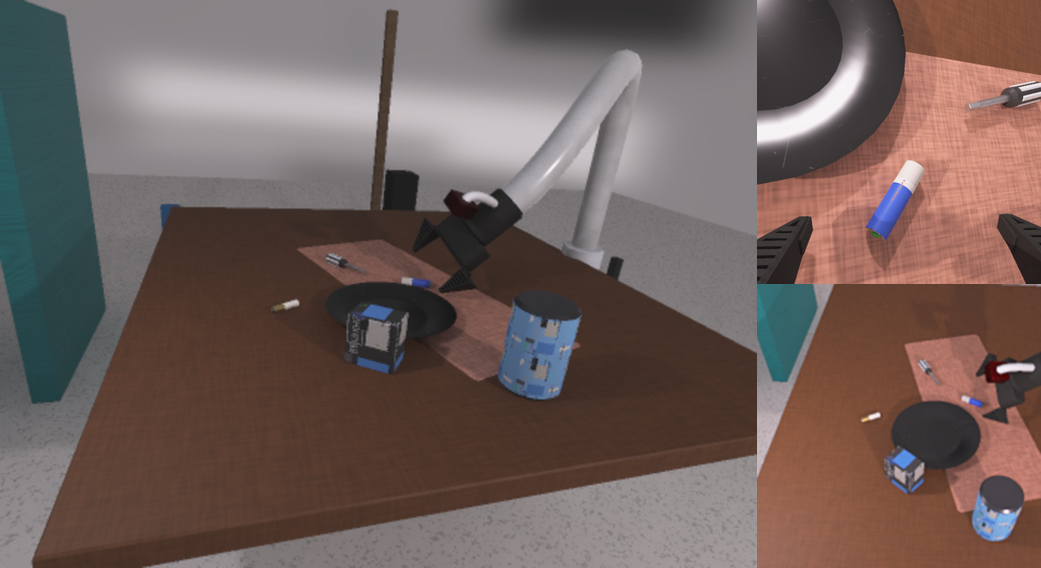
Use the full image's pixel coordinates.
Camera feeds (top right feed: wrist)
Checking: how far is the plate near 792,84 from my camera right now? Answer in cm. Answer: 14.8 cm
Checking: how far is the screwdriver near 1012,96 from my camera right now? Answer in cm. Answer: 22.0 cm
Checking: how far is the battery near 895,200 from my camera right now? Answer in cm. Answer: 14.8 cm
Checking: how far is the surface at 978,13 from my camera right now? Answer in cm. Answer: 25.7 cm
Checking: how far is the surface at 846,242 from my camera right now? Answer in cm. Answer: 14.3 cm
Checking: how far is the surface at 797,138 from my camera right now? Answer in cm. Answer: 13.4 cm
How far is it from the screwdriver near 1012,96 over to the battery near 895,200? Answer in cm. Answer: 14.3 cm
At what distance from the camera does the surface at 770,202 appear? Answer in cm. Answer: 13.1 cm
